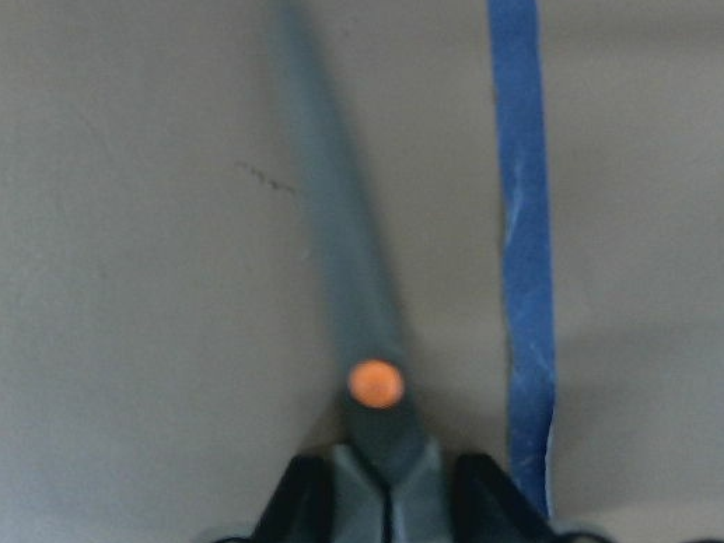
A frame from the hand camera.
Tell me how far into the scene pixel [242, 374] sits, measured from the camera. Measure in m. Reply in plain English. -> From the viewpoint of this photo, pixel [242, 374] is 0.145 m away.
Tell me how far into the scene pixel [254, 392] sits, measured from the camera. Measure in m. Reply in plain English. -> The z-distance from the camera to pixel [254, 392] is 0.146 m.
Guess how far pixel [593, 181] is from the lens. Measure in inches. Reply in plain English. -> Pixel [593, 181] sits 5.5 in from the camera.
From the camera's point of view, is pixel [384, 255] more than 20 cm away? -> No.
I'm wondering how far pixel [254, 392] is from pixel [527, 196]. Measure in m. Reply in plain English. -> Straight-line distance, pixel [527, 196] to pixel [254, 392]: 0.074 m.
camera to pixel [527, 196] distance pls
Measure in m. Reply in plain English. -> Along the camera's viewing axis, pixel [527, 196] is 0.140 m out.
